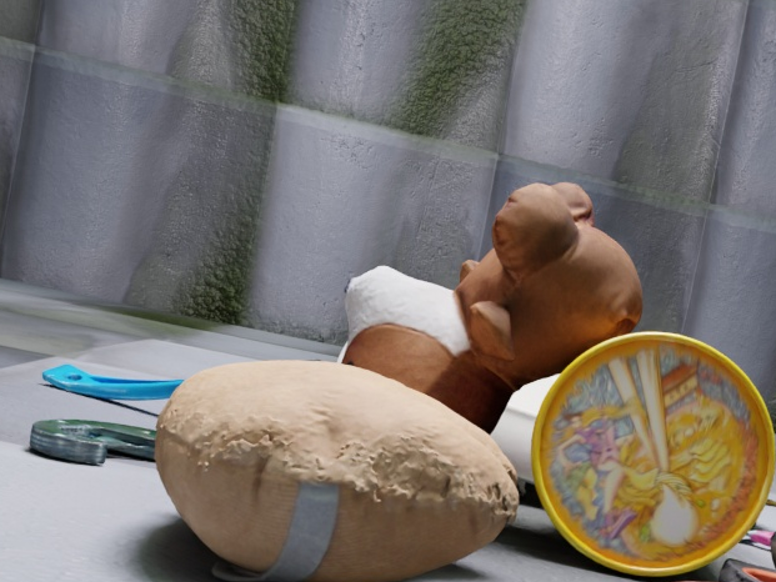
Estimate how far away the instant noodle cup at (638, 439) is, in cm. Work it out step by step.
Edge pixels: (531, 453), (775, 453)
Actual size ~ 13.0 cm
Size in the image = 775 - 531 = 244 px
Focal length ~ 1150 px
Distance = focal length * actual size / size in the image = 1150 * 13.0 / 244 = 61.3 cm
